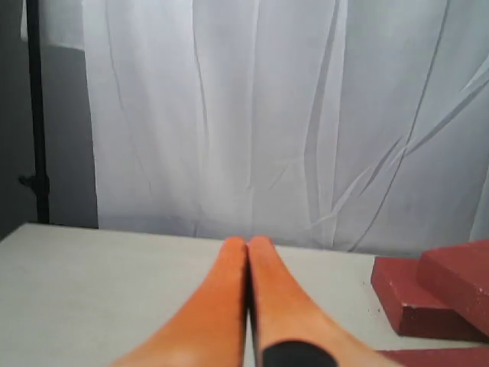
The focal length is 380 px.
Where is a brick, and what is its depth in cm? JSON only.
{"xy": [415, 313], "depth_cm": 48.5}
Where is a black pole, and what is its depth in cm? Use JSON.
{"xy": [38, 183], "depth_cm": 72.6}
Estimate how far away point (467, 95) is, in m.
0.620
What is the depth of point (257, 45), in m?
0.615
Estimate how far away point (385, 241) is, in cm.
71.7
